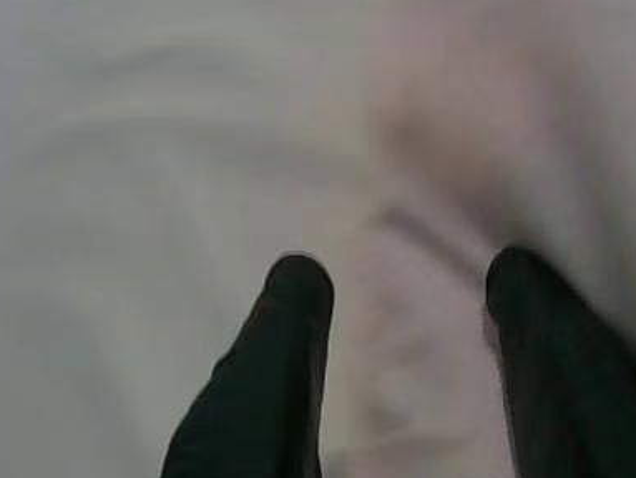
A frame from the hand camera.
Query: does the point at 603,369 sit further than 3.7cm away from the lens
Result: yes
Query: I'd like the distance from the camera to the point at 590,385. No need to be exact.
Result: 7cm
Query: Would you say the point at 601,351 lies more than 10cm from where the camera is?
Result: no
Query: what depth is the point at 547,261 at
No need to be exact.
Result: 8cm
